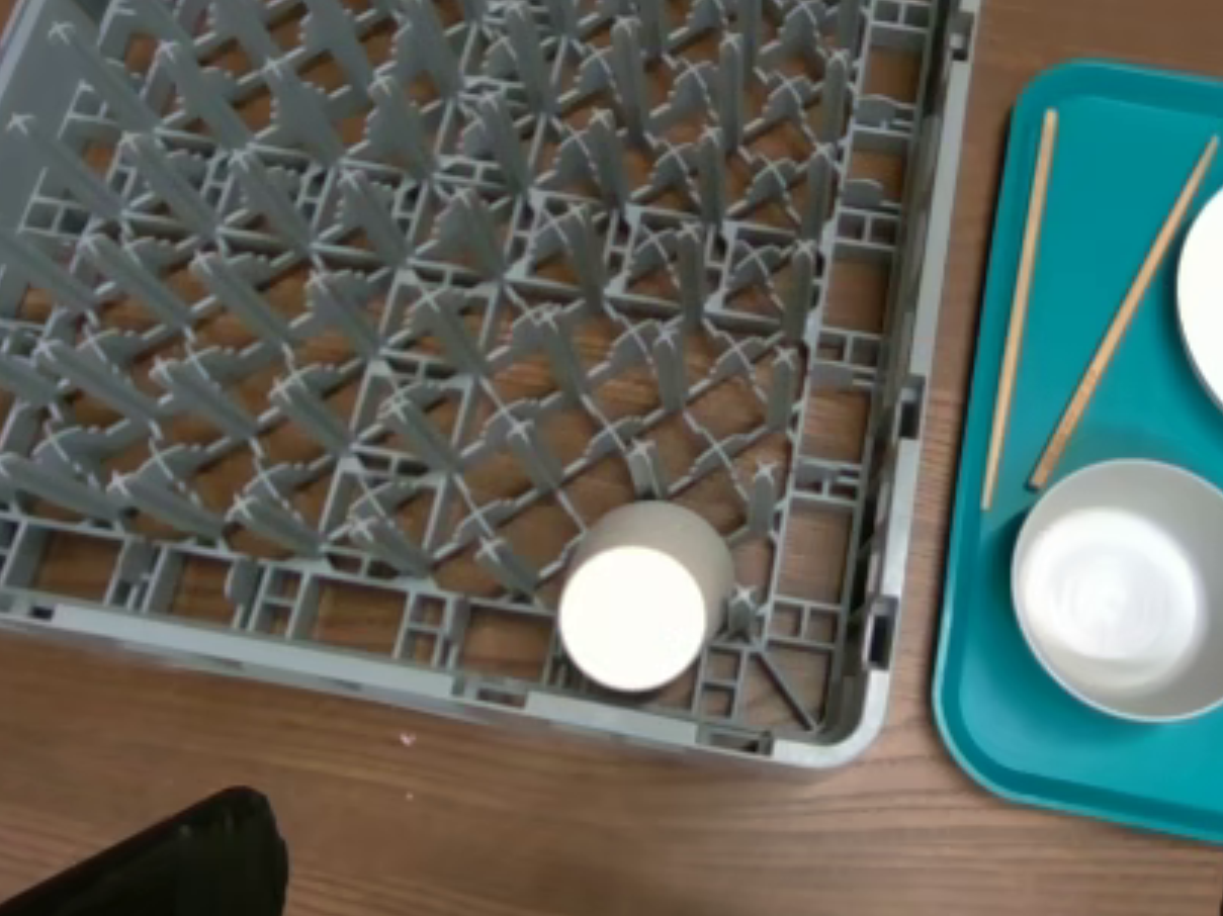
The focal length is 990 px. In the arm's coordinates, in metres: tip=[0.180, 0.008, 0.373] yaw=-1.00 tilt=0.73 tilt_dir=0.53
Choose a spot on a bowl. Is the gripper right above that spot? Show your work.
Bowl: pixel (1142, 583)
Spot straight below the gripper: (719, 790)
Error right in the picture ≈ 0.206 m
Error up in the picture ≈ 0.101 m
Picture right, in the arm's axes = (cos(yaw), sin(yaw)) = (cos(-1.00), sin(-1.00)) = (0.540, -0.841)
Picture up, in the arm's axes = (-sin(yaw), cos(yaw)) = (0.841, 0.540)
Move = error right × picture right + error up × picture up = 0.206 × (0.540, -0.841) + 0.101 × (0.841, 0.540) = (0.196, -0.119) m
New position = tip + move = (0.180, 0.008) + (0.196, -0.119) = (0.376, -0.111) m
Length of the move = √(0.196² + (-0.119)²) = 0.229 m
Lined up (within 0.02 m)? 0.229 ≥ 0.02, so no
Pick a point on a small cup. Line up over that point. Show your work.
Small cup: pixel (641, 614)
Spot straight below the gripper: (719, 790)
Error right in the picture ≈ -0.032 m
Error up in the picture ≈ 0.065 m
Picture right, in the arm's axes = (cos(yaw), sin(yaw)) = (cos(-1.00), sin(-1.00)) = (0.540, -0.841)
Picture up, in the arm's axes = (-sin(yaw), cos(yaw)) = (0.841, 0.540)
Move = error right × picture right + error up × picture up = -0.032 × (0.540, -0.841) + 0.065 × (0.841, 0.540) = (0.037, 0.062) m
New position = tip + move = (0.180, 0.008) + (0.037, 0.062) = (0.217, 0.070) m
Length of the move = √(0.037² + 0.062²) = 0.072 m
Lined up to begin with (within 0.02 m)? 0.072 ≥ 0.02, so no
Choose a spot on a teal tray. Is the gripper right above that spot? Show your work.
Teal tray: pixel (1212, 808)
Spot straight below the gripper: (719, 790)
Error right in the picture ≈ 0.233 m
Error up in the picture ≈ -0.006 m
Picture right, in the arm's axes = (cos(yaw), sin(yaw)) = (cos(-1.00), sin(-1.00)) = (0.540, -0.841)
Picture up, in the arm's axes = (-sin(yaw), cos(yaw)) = (0.841, 0.540)
Move = error right × picture right + error up × picture up = 0.233 × (0.540, -0.841) + (-0.006) × (0.841, 0.540) = (0.121, -0.199) m
New position = tip + move = (0.180, 0.008) + (0.121, -0.199) = (0.301, -0.191) m
Length of the move = √(0.121² + (-0.199)²) = 0.233 m
Lined up (within 0.02 m)? 0.233 ≥ 0.02, so no
